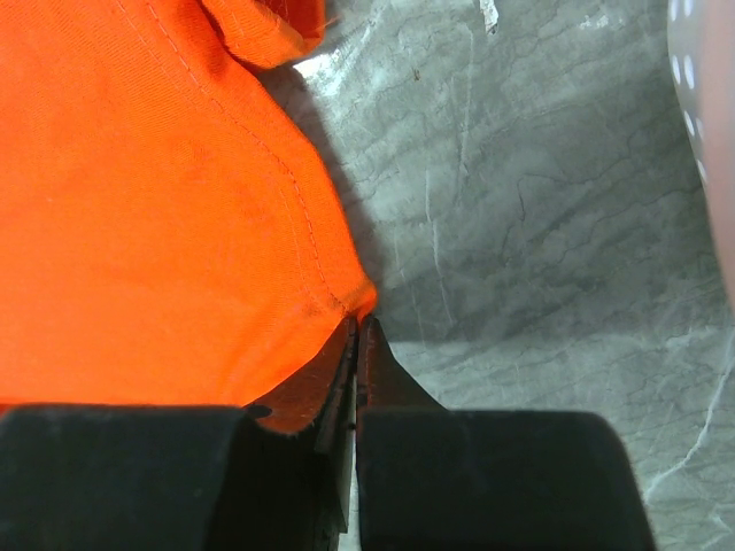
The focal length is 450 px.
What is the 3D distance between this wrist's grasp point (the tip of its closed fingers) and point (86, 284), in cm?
10.6

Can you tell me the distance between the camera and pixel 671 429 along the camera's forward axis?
148mm

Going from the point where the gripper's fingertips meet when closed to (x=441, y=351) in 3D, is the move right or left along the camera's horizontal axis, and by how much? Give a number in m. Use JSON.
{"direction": "right", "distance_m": 0.027}

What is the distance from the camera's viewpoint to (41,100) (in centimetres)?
13.2

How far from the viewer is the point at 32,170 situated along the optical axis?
14.5 cm

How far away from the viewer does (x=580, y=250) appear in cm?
12.6

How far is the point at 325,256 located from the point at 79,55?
0.286ft

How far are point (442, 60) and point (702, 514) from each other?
18.1 cm

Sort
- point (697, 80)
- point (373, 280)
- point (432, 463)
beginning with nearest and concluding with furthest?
1. point (432, 463)
2. point (697, 80)
3. point (373, 280)

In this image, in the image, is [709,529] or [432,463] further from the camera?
[709,529]

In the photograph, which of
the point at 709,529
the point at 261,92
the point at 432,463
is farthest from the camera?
the point at 709,529

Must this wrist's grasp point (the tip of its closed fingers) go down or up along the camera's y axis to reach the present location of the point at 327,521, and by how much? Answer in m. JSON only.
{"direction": "down", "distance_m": 0.019}

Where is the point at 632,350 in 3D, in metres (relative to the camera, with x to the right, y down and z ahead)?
(0.078, 0.024, 0.137)

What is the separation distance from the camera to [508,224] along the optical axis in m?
0.13

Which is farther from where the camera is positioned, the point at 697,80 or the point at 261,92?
the point at 261,92

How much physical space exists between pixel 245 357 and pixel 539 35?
138 millimetres

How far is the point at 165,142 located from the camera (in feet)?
0.43

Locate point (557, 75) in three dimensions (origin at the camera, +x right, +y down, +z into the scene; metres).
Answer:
(0.043, -0.047, 0.107)

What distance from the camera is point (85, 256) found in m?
0.16

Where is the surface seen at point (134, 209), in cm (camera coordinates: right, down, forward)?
(-7.9, -2.1, 14.6)

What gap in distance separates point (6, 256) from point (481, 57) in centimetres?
18.0

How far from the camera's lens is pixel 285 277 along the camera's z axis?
0.15m

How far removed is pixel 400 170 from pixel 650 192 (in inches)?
2.56

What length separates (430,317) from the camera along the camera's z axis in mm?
145

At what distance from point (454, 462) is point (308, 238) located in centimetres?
11.2

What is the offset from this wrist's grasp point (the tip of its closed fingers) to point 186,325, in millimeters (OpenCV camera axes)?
(-65, 1, 18)

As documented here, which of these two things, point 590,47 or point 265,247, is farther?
point 265,247
